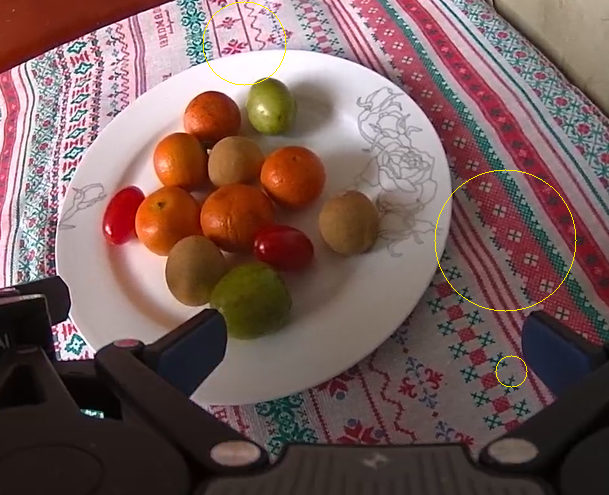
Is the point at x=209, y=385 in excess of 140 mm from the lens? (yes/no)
Yes
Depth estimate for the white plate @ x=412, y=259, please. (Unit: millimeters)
196 mm
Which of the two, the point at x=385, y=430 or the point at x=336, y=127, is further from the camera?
The point at x=336, y=127
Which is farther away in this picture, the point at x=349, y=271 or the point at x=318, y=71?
The point at x=318, y=71
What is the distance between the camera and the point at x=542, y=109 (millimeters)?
224 mm
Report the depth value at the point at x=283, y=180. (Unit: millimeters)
210 mm
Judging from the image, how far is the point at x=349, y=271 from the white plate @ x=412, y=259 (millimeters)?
28 mm
